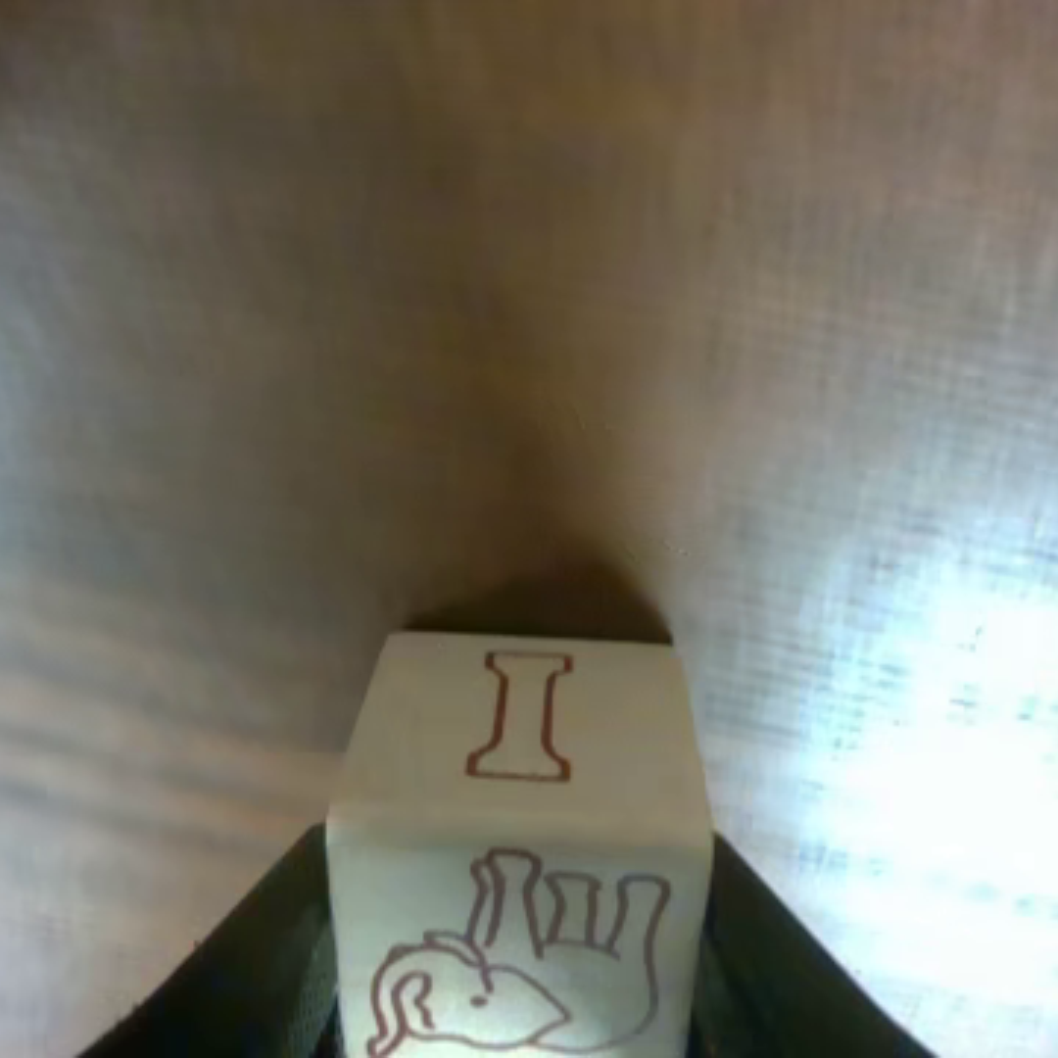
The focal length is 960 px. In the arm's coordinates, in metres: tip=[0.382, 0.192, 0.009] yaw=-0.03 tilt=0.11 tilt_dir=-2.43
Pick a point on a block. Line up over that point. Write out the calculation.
Block: at (521, 821)
Going straight down, the gripper lands at: (506, 875)
Error right in the picture: about 0.002 m
Error up in the picture: about 0.018 m
Picture right, in the arm's axes = (cos(yaw), sin(yaw)) = (cos(-0.03), sin(-0.03)) = (1.000, -0.030)
Picture up, in the arm's axes = (-sin(yaw), cos(yaw)) = (0.030, 1.000)
Move = error right * picture right + error up * picture up = 0.002 * (1.000, -0.030) + 0.018 * (0.030, 1.000) = (0.003, 0.018) m
Goal = tip + move = (0.382, 0.192) + (0.003, 0.018) = (0.385, 0.210) m
Length of the move = sqrt(0.003^2 + 0.018^2) = 0.018 m
Already lined up (within 0.02 m)? 0.018 < 0.02, so yes
